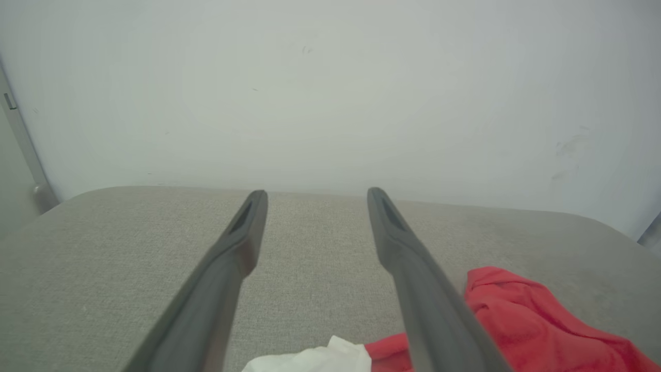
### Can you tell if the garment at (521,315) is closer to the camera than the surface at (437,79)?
yes

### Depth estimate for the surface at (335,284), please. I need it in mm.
The depth is 290 mm.

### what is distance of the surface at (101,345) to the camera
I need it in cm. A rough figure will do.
Maybe 21 cm.

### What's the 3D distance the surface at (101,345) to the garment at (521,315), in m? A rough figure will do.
My estimate is 0.36 m.

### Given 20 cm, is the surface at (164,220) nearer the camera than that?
no

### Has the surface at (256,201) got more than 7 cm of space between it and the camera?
yes

